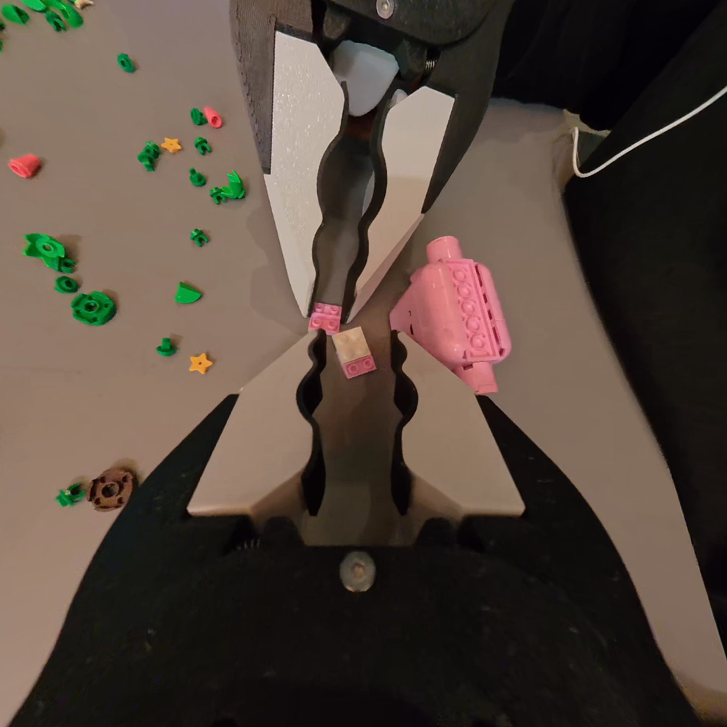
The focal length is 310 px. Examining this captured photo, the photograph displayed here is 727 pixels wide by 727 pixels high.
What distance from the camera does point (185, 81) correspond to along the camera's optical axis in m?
0.195

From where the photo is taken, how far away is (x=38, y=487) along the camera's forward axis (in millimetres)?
121

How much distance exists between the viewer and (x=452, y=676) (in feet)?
0.131

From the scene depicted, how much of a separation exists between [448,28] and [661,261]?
0.553ft

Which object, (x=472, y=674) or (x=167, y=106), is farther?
(x=167, y=106)

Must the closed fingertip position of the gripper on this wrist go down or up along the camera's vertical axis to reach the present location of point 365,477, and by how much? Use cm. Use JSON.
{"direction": "down", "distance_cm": 6.9}

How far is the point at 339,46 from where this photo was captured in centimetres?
11.7

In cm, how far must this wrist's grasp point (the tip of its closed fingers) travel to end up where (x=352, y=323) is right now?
1.9

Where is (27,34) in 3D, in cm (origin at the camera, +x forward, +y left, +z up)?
(18.2, 20.0, 19.6)

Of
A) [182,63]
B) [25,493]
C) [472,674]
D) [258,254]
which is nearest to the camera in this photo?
[472,674]

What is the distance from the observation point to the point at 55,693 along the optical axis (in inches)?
1.63

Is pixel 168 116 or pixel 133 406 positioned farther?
pixel 168 116

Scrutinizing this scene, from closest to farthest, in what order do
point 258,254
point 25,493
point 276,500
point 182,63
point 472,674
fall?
point 472,674, point 276,500, point 25,493, point 258,254, point 182,63

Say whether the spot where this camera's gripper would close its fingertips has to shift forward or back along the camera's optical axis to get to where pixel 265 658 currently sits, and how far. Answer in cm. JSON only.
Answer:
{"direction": "back", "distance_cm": 11.1}

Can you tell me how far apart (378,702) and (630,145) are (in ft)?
0.923

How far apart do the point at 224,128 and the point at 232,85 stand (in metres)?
0.039

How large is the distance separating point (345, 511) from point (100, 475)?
10.2 cm

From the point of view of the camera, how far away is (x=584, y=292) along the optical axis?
0.688 feet

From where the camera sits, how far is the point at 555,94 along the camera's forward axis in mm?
250

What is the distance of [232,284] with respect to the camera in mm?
162

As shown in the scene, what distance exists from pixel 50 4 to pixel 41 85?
6.6cm

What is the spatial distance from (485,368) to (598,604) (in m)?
0.085

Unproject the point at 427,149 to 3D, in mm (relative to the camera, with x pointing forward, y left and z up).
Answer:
(123, -26, 86)

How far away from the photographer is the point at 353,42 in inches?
4.50

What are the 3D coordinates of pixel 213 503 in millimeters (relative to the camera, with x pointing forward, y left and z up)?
(64, 32, -29)

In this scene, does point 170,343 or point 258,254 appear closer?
point 170,343

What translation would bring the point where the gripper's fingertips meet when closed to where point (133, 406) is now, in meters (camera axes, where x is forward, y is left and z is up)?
(-0.017, 0.103, -0.033)
